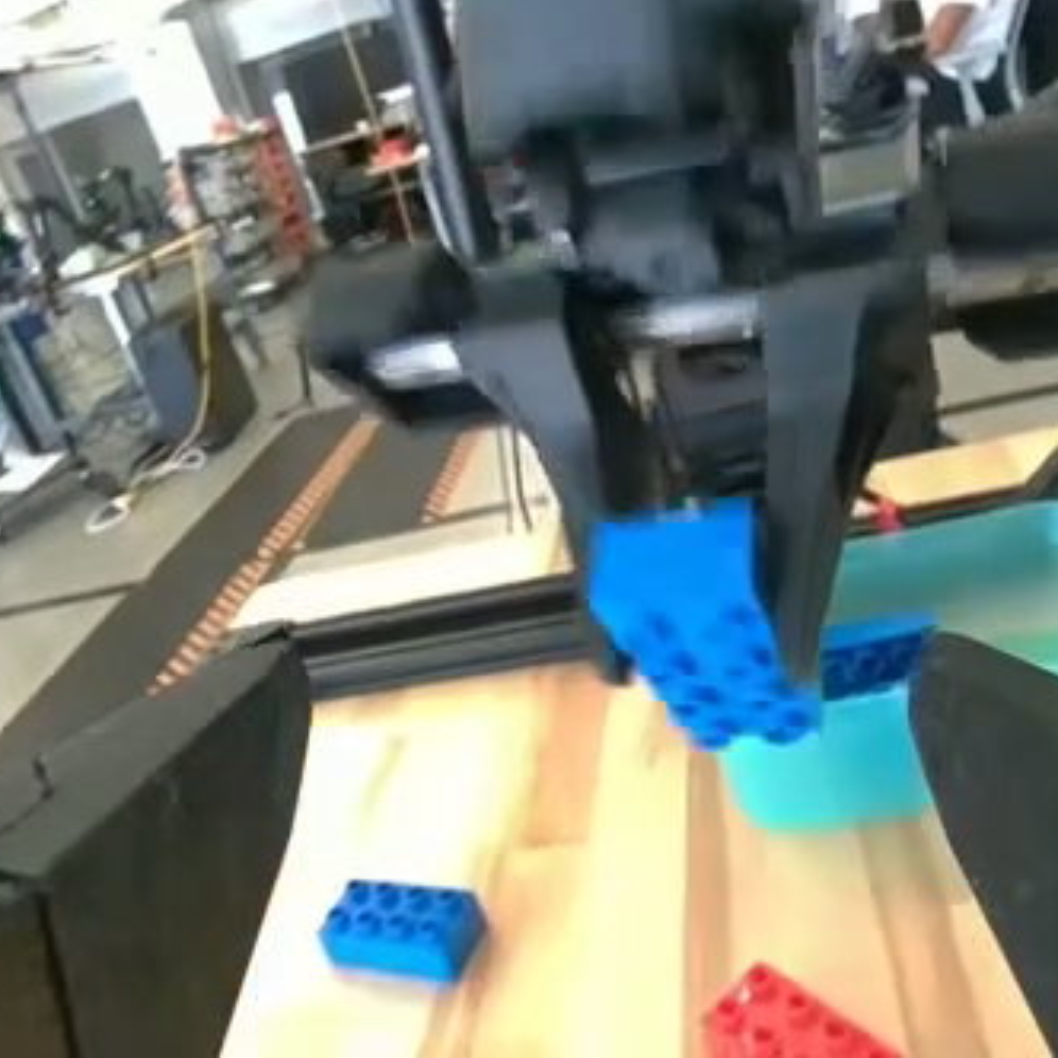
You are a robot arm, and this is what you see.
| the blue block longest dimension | 6.7cm |
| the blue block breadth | 3.7cm |
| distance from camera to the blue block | 42.3cm |
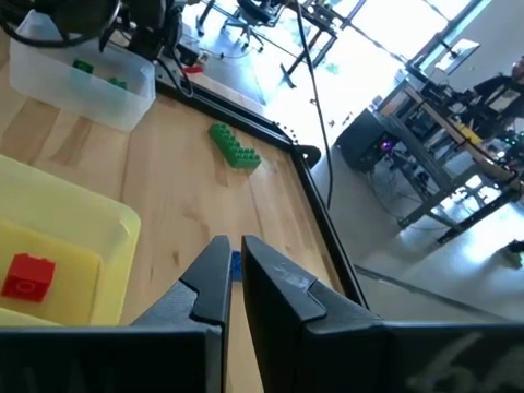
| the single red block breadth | 3.1cm |
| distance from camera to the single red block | 26.8cm |
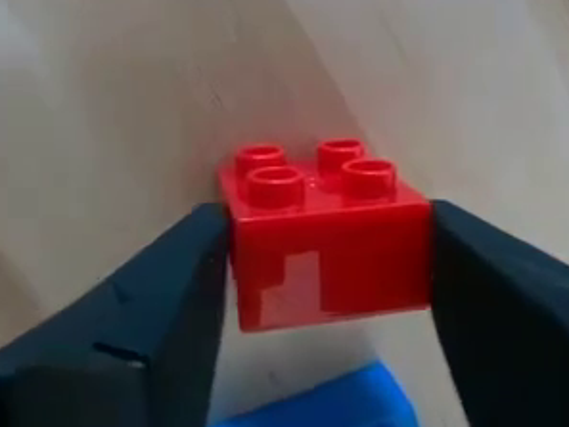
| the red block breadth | 3.2cm |
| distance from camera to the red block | 9.9cm |
